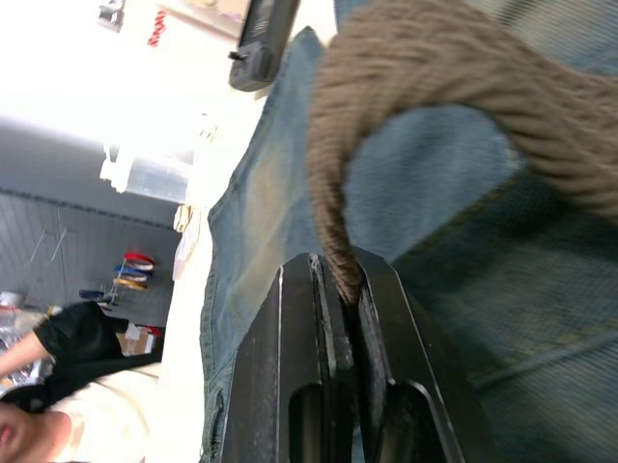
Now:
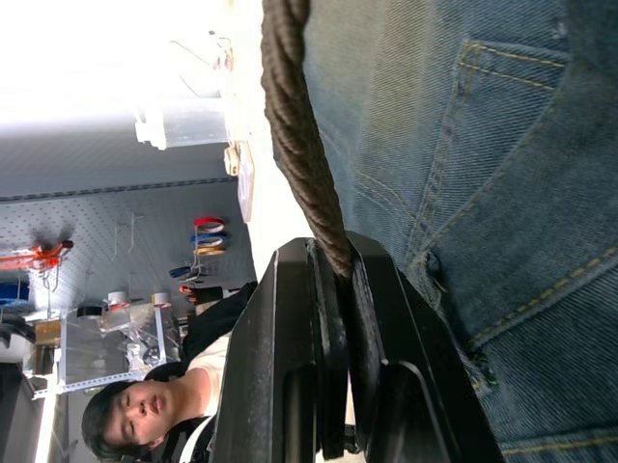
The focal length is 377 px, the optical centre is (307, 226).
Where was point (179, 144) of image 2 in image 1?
[137, 192]
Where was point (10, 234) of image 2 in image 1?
out of view
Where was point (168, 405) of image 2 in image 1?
[15, 441]
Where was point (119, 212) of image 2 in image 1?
[52, 222]
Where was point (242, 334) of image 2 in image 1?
on the gripper
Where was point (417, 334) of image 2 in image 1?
on the gripper
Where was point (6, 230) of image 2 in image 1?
out of view
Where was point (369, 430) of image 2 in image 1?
on the gripper
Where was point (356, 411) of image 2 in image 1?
on the gripper
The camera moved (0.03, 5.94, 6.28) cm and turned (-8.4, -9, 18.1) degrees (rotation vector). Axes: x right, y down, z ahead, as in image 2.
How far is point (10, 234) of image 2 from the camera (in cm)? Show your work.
Same point in image 1: out of view, so can't triangulate
Depth ≈ 95.2 cm
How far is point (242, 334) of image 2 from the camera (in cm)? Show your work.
Same point in image 1: it moves with the camera, so can't triangulate
Depth ≈ 6.3 cm
